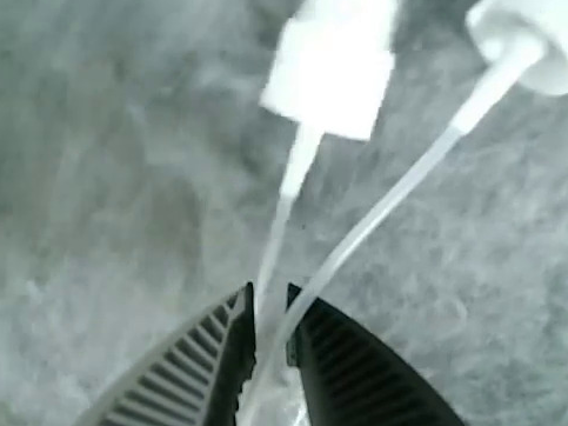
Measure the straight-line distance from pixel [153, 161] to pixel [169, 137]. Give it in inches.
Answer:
Straight line: 0.3 inches.
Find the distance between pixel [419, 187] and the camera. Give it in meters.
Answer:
Maybe 0.127 meters.
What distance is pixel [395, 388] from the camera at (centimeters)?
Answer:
Around 9.3 centimeters.
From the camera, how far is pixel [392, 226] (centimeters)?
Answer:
Somewhere near 13.1 centimeters.
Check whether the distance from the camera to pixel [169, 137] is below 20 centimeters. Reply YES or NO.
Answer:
YES
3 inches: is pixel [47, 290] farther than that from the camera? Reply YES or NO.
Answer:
YES
